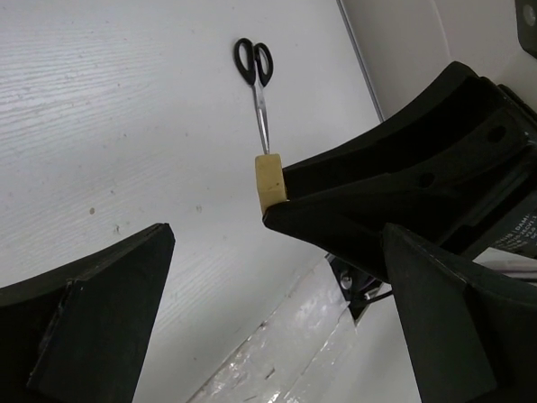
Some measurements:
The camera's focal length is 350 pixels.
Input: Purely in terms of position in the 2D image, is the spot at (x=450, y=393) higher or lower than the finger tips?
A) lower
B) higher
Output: A) lower
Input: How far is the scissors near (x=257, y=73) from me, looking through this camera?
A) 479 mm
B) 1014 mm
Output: A) 479 mm
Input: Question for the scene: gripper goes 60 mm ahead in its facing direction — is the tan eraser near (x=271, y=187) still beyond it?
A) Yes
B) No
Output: B) No
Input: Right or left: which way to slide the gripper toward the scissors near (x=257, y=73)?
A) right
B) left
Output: B) left
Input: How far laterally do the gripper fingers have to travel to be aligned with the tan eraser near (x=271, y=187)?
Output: Left 3 mm.
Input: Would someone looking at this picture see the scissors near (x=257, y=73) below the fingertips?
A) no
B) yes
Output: A) no
